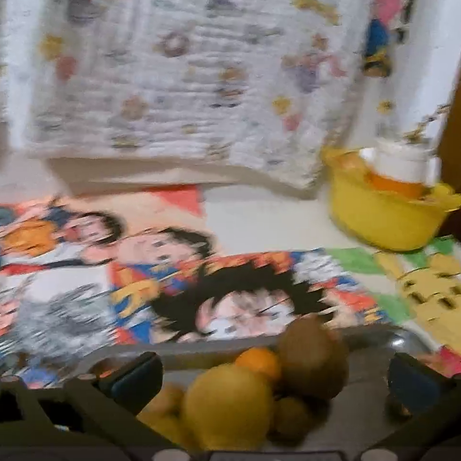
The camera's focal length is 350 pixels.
Query: Guess how far the brown kiwi at column 313, row 355 is from the lens. Round it. Write numbers in words.
Result: twenty-four centimetres
Query: Teleop here, how wide is the brown kiwi at column 313, row 355 so I can set the jaws? Round it. Write numbers in words.
Result: six centimetres
